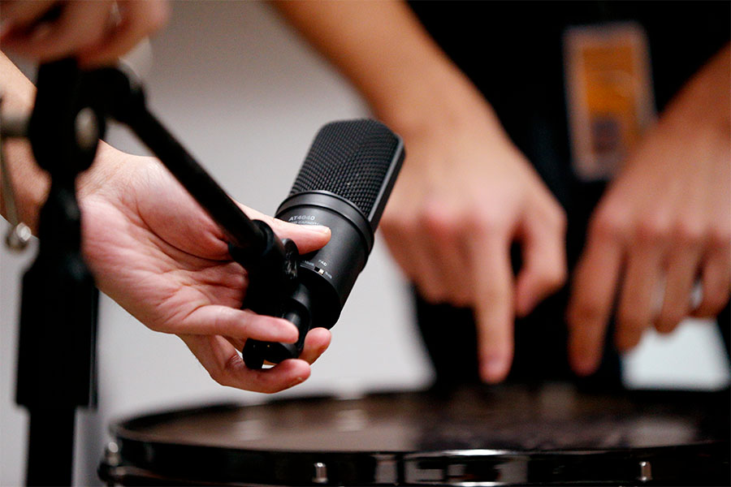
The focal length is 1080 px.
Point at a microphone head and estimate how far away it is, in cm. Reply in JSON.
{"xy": [353, 165], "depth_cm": 59.2}
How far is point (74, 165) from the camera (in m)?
0.43
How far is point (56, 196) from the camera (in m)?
0.43
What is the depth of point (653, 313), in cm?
86.8
